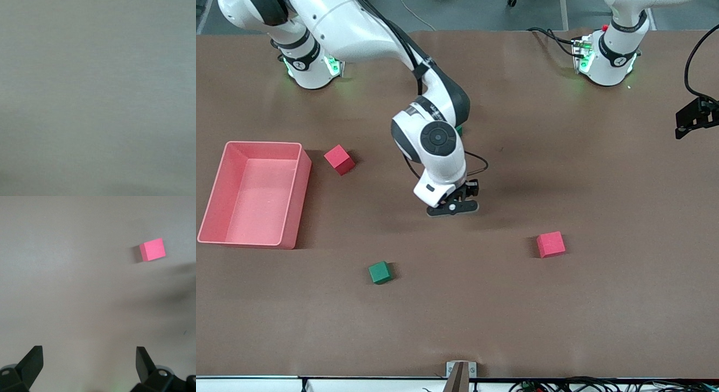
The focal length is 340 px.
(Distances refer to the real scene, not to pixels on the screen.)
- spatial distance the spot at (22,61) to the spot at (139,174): 12 cm
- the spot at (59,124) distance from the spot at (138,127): 6 cm
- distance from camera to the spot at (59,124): 24 cm
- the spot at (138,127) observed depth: 24 cm
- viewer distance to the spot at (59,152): 24 cm
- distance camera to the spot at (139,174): 24 cm
